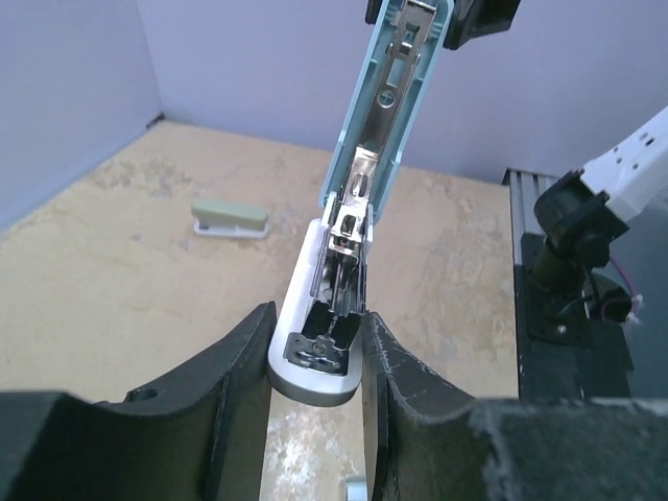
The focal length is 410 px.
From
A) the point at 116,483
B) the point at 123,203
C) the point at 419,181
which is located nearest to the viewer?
the point at 116,483

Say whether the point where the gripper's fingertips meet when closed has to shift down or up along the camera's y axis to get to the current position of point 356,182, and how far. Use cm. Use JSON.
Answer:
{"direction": "up", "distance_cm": 5.3}

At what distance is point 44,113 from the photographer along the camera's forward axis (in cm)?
62.5

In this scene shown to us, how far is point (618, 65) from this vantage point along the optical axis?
2.003ft

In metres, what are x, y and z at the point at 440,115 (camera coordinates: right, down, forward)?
(0.180, -0.248, 0.726)

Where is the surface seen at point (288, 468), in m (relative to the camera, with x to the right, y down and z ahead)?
(-0.046, 0.191, 0.360)

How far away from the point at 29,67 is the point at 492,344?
29.30 inches

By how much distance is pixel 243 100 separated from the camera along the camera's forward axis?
2.678 feet

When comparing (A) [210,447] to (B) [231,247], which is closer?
(A) [210,447]

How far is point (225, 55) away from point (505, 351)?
0.706 metres

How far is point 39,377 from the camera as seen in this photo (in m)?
0.409

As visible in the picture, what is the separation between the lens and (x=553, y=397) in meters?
0.419

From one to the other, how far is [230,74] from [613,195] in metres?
0.688

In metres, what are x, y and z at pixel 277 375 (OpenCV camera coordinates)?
(-0.019, 0.036, 0.119)

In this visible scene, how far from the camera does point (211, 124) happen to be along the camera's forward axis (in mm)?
875

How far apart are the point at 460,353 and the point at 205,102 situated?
713mm

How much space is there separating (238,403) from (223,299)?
43.1 cm

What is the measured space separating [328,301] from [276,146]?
70.1 centimetres

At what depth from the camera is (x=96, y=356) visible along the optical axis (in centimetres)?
43.0

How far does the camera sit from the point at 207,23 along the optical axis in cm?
74.2

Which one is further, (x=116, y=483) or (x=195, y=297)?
(x=195, y=297)

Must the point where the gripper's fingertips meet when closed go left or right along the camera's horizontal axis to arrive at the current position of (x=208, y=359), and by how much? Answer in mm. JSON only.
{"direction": "left", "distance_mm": 23}

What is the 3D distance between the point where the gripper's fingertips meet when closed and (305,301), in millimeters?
10

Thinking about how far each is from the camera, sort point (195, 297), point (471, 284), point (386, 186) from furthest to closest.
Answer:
point (471, 284)
point (195, 297)
point (386, 186)

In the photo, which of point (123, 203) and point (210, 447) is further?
point (123, 203)

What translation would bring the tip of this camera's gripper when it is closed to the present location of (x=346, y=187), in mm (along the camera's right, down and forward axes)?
(10, -51, 16)

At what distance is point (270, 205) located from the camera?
647 mm
